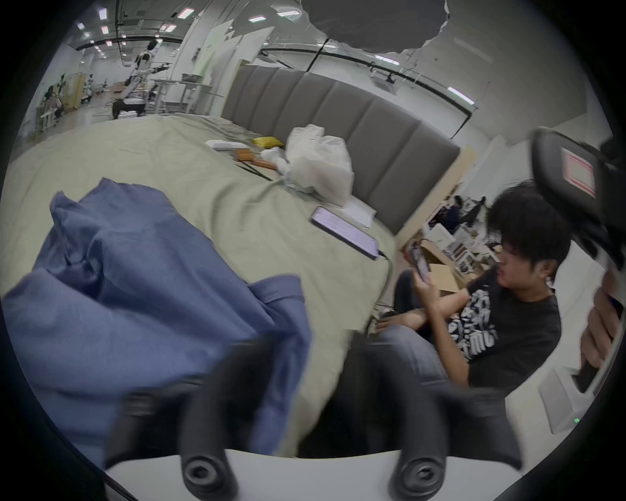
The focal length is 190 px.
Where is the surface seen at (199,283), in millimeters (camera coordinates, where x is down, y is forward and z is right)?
(27, 134, -96)

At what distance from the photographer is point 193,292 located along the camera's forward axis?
126 millimetres

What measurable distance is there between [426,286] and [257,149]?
679mm

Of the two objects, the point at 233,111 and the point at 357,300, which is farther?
the point at 233,111

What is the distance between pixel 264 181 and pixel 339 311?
326mm

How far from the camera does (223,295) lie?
0.139 metres

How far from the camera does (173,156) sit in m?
0.302

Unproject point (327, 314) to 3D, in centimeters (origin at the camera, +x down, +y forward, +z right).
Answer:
(7.7, 21.3, 1.7)

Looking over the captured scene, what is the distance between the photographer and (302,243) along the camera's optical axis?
296 millimetres

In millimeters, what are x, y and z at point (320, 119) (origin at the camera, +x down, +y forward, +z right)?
(-466, 549, 25)

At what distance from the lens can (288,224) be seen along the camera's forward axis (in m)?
0.315

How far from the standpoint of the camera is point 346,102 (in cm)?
48.5

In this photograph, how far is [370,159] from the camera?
52.6cm

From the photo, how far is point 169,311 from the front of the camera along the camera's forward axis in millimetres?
112

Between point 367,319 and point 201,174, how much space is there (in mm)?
385

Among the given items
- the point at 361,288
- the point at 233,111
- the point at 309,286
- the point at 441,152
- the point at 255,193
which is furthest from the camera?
the point at 233,111

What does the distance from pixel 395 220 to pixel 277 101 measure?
2.196 feet

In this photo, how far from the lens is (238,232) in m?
0.241

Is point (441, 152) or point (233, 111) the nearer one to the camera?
point (441, 152)

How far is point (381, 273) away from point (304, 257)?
0.175 meters

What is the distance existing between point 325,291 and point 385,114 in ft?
1.851

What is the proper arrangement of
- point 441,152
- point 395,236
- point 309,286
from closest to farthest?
point 309,286 → point 441,152 → point 395,236

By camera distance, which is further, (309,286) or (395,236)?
(395,236)
